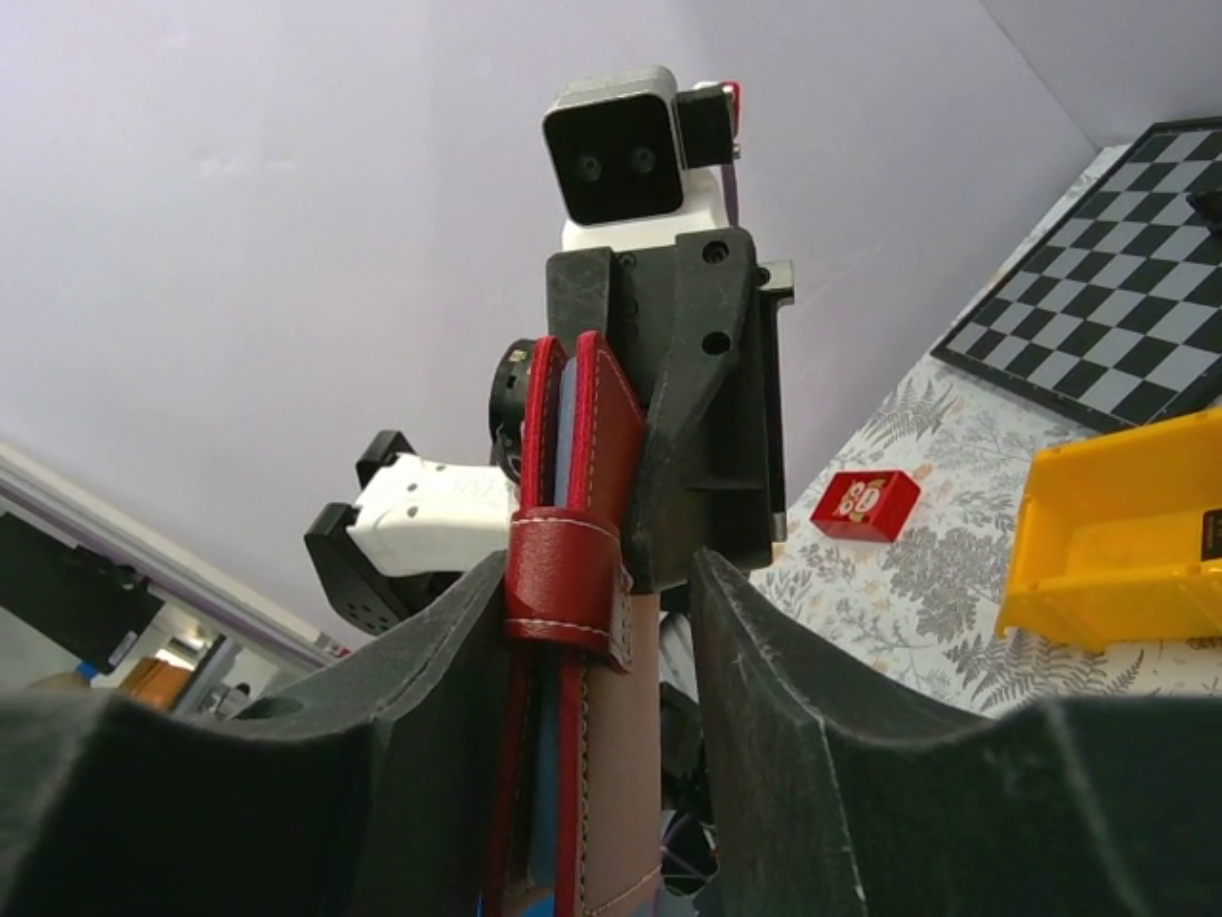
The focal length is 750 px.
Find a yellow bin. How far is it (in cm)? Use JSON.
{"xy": [1117, 539], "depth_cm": 52.5}
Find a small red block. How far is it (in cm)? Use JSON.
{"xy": [867, 505], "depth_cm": 74.3}
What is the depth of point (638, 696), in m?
0.146
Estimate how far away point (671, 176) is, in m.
0.243
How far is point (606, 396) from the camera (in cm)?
14.9
